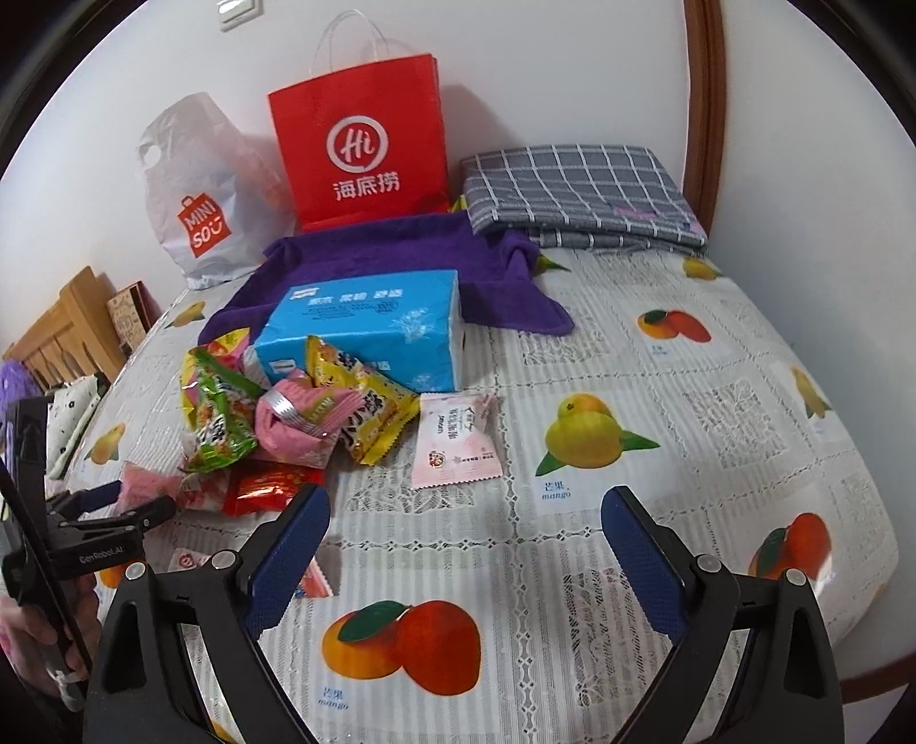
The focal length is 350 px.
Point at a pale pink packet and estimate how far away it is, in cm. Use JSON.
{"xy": [455, 441], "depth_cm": 21.2}
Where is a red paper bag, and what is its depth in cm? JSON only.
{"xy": [361, 143], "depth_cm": 37.1}
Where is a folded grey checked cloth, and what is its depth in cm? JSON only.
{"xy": [579, 195], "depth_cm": 42.5}
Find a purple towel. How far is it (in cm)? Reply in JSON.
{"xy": [401, 252], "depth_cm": 43.5}
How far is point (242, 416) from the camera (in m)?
0.19
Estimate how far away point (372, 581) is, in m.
0.17
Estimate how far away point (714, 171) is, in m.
0.44
